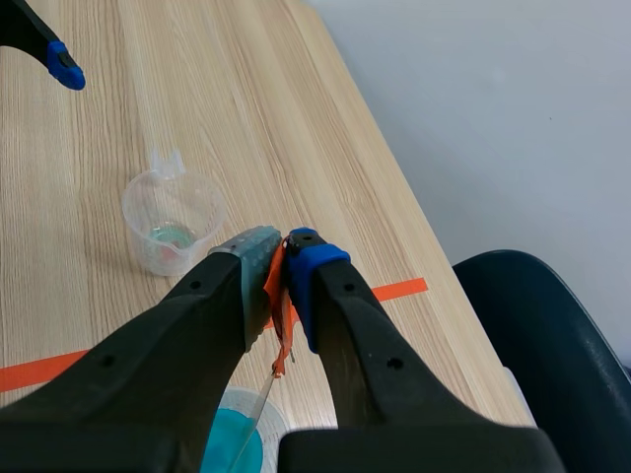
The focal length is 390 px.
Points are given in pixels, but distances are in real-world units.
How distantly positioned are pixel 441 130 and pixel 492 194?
263 mm

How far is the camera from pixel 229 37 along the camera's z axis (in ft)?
2.186

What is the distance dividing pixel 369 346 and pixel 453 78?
93.6cm

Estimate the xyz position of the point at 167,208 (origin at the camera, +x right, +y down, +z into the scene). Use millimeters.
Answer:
(-184, -31, 458)

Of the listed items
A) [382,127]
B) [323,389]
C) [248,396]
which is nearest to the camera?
[248,396]

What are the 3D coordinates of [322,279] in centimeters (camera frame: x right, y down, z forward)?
(0.0, 1.1, 9.4)

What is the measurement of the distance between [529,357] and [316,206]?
36.5 cm

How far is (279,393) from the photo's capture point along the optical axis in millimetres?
399

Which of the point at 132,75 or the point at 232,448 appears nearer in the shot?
the point at 232,448

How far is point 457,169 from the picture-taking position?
106.2 cm

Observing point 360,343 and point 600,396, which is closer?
point 360,343

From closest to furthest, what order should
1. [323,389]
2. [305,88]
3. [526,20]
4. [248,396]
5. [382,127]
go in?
[248,396]
[323,389]
[305,88]
[526,20]
[382,127]

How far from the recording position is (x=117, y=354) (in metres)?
0.064

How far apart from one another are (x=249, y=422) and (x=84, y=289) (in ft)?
0.683

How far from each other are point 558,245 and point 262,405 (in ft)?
3.738

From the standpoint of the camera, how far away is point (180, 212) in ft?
1.514

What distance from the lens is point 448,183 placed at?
110.8 centimetres

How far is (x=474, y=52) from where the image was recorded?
82.1cm

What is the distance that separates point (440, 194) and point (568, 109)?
38.7 centimetres

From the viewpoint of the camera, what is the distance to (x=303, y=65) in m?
0.708

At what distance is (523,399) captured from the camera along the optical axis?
526mm

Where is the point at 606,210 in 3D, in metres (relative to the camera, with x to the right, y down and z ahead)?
(0.782, -0.066, 1.044)

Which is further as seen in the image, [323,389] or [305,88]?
[305,88]
